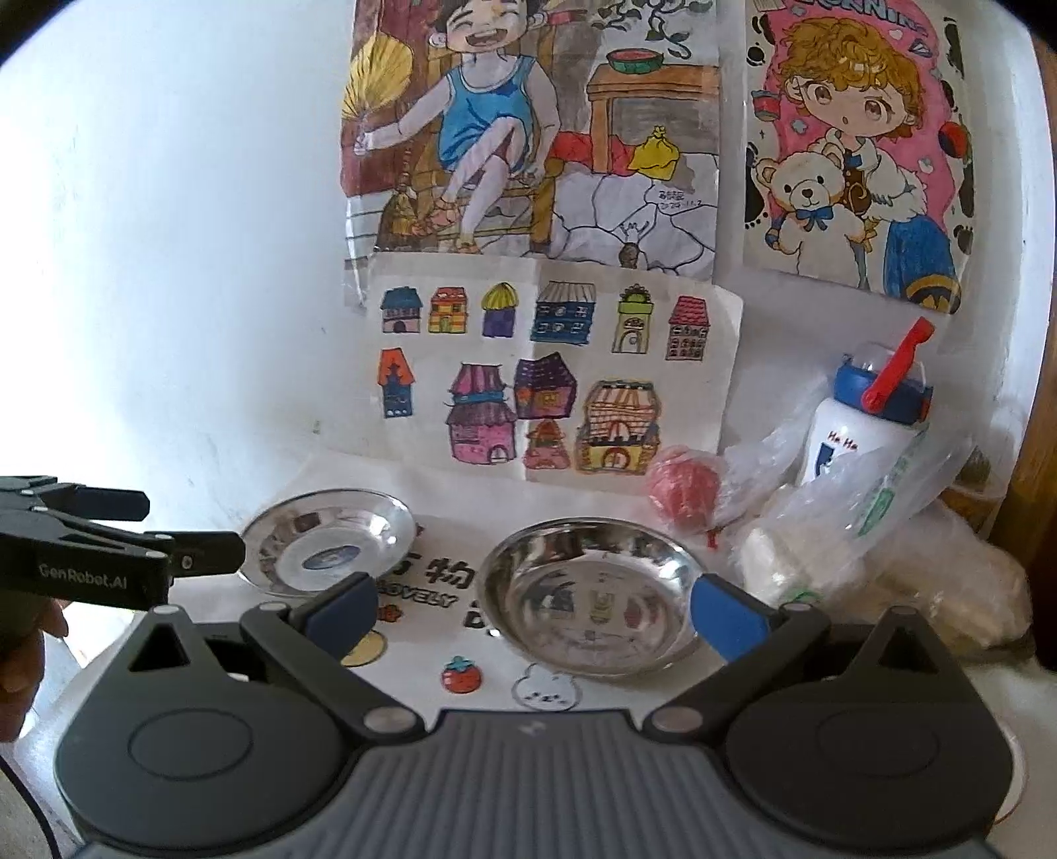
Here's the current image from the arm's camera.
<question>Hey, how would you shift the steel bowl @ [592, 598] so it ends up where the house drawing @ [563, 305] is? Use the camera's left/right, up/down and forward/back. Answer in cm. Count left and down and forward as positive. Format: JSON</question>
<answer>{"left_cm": 1.6, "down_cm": -25.1, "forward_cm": 10.1}</answer>
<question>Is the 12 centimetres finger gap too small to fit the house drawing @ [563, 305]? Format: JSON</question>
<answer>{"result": false}</answer>
